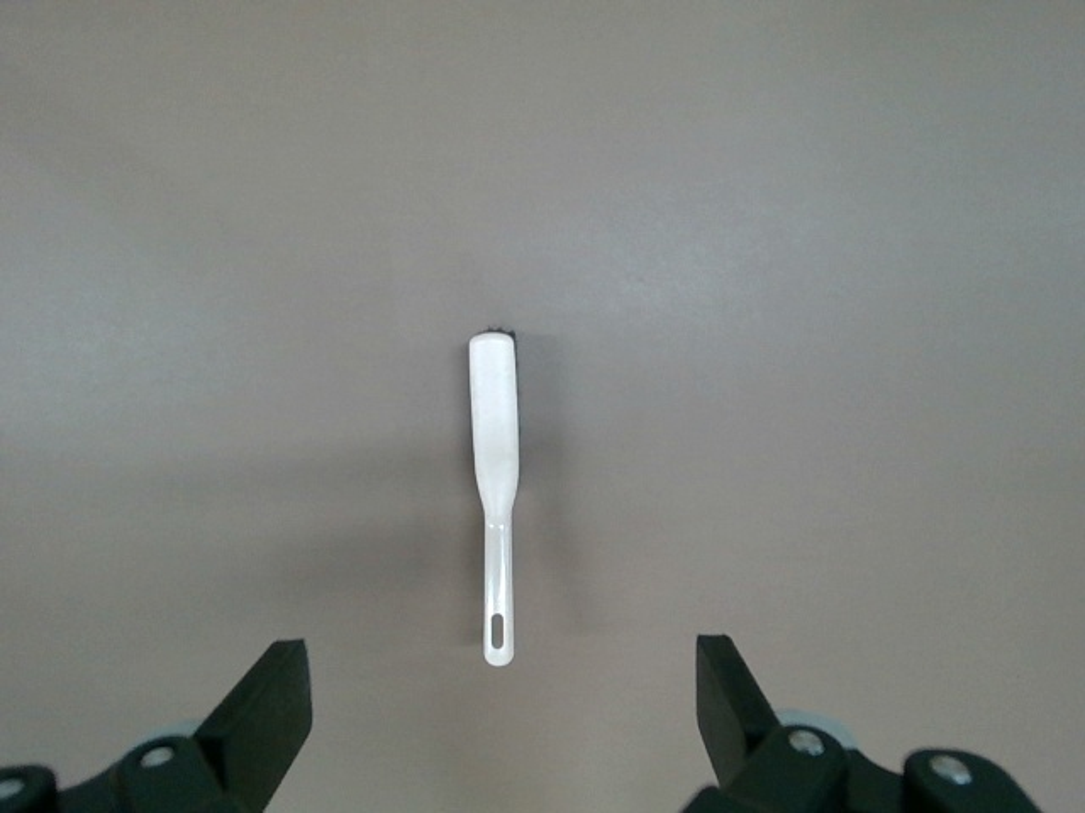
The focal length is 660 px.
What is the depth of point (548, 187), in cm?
57.9
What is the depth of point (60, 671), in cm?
64.0
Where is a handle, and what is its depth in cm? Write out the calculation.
Position in the image: (499, 625)
Edges: (498, 520), (498, 664)
Apparent size = 664 - 520 = 144 px
Physical size ≈ 12.1 cm
Depth = focal length · physical size / apparent size = 660 · 12.1 / 144 = 55.5 cm
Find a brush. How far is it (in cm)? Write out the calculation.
Position in the image: (495, 419)
Edges: (491, 330), (504, 664)
Apparent size = √((504 - 491)² + (664 - 330)²) = 334 px
Physical size ≈ 28.4 cm
Depth = focal length · physical size / apparent size = 660 · 28.4 / 334 = 56.1 cm
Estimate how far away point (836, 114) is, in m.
0.564
